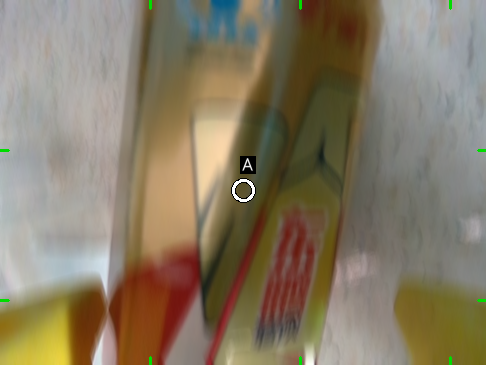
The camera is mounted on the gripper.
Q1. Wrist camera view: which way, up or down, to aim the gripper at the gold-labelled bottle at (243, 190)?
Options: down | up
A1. up

